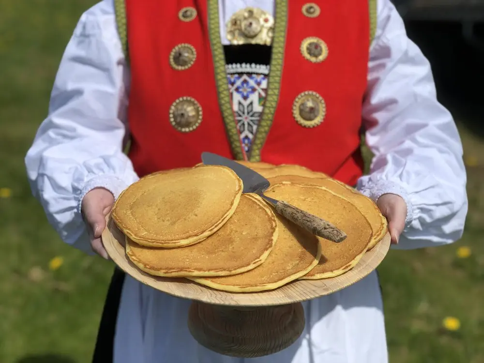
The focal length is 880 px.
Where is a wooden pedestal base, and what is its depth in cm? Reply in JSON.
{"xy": [245, 328], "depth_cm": 117.0}
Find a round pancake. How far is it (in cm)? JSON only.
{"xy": [217, 246], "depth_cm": 108.6}
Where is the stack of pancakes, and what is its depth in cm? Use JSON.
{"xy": [243, 227], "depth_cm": 110.6}
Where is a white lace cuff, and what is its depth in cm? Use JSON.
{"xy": [387, 189], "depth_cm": 124.7}
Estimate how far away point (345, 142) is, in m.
1.322
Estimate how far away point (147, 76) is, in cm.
129.1
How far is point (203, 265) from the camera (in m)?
1.049
